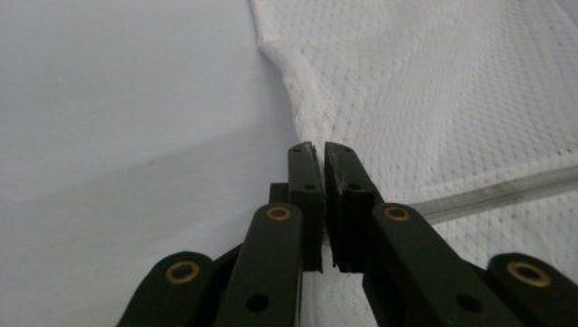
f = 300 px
Q: Which is closer to where the photo was taken from, the spot at x=42, y=70 or the spot at x=21, y=301?
A: the spot at x=21, y=301
Q: Estimate how far from the lens the spot at x=139, y=40 is. Write numbers in words.
A: one hundred forty-six millimetres
Q: how far away is the spot at x=33, y=29 from the camera in this shot
Write numbers in words.
A: one hundred thirty millimetres
Q: From this vantage point, how far off is the spot at x=92, y=75? Write numbers in words.
A: one hundred thirty-one millimetres
Q: Tell which is farther away: the spot at x=443, y=265 or the spot at x=0, y=130.
A: the spot at x=0, y=130
Q: The spot at x=139, y=40 from the spot at x=92, y=75, distance? Write numbers in words.
A: thirty millimetres
